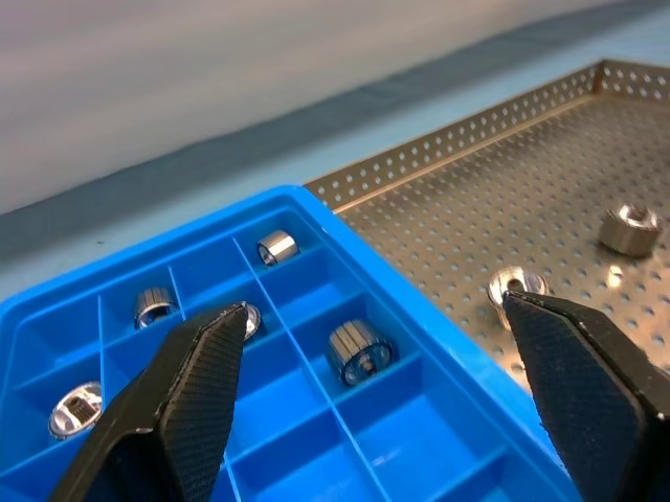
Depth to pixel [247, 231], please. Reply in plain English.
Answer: Somewhere near 11.9 inches.
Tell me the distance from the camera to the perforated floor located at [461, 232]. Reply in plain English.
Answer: Its depth is about 13.0 inches.
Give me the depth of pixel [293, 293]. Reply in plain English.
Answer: About 11.3 inches.
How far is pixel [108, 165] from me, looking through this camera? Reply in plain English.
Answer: 20.0 inches from the camera.
